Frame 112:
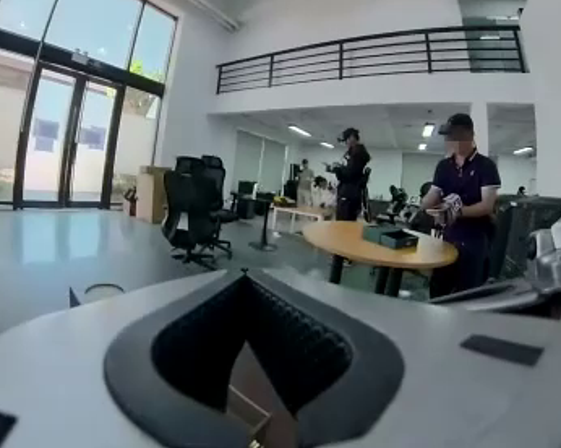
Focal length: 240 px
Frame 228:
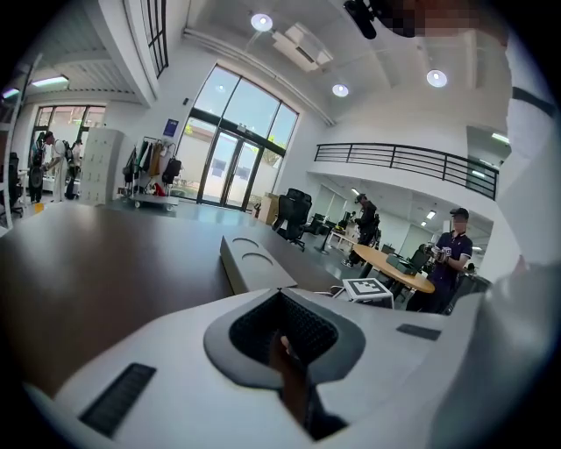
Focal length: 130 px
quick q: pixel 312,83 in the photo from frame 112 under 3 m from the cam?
no
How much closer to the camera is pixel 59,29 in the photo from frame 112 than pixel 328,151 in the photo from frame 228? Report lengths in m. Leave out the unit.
2.81
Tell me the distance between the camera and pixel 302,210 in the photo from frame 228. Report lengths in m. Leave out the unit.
2.19
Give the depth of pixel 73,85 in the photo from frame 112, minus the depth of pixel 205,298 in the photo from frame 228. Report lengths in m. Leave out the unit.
2.60
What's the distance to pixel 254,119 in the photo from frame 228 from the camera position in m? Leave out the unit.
3.86
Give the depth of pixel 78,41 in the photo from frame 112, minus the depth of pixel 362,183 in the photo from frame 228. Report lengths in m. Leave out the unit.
-1.99
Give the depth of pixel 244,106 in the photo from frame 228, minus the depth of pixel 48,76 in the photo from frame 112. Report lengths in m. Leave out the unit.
1.06
